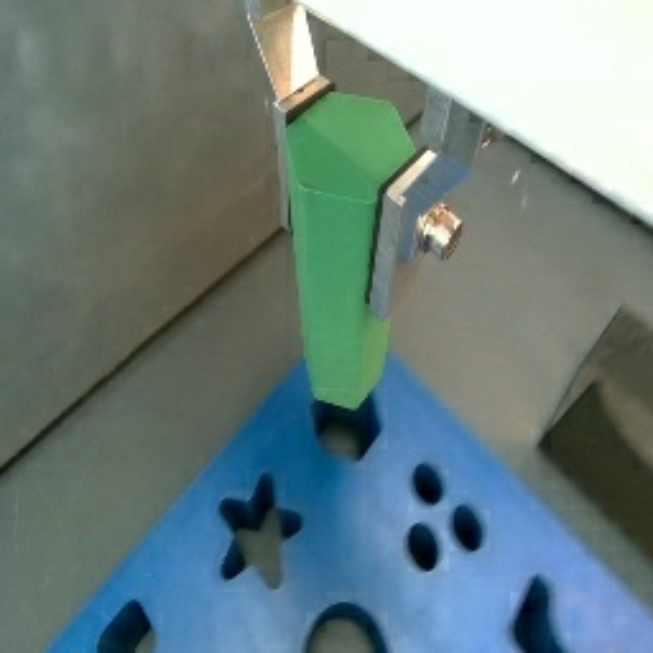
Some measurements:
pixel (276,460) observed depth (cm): 23.5
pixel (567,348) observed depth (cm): 33.5
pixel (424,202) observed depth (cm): 11.0
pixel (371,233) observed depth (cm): 11.9
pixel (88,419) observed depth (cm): 29.7
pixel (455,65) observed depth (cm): 7.6
